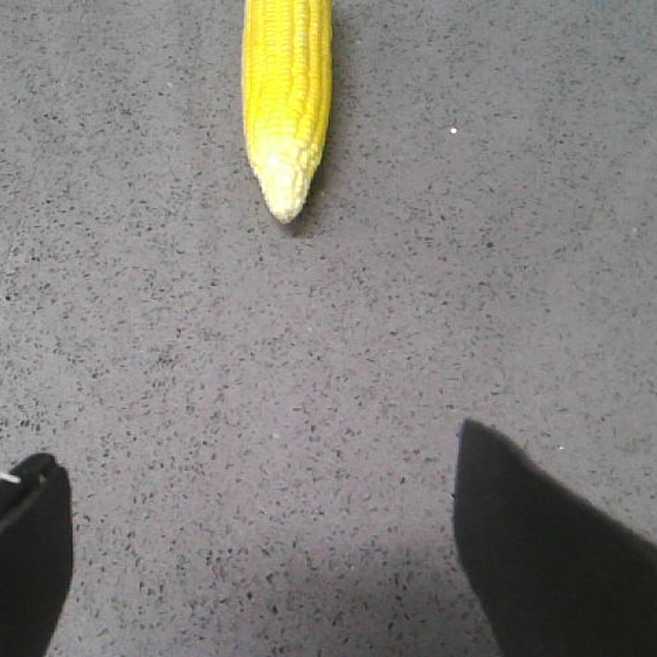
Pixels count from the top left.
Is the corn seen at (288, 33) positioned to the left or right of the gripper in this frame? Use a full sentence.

Relative to the end effector, the corn falls on the right.

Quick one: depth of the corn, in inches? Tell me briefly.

The depth of the corn is 13.9in.

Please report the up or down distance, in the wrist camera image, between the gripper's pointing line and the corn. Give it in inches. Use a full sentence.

On the wrist cam picture, the corn is away from where the fingers aim, vertically, by 3.3in up.

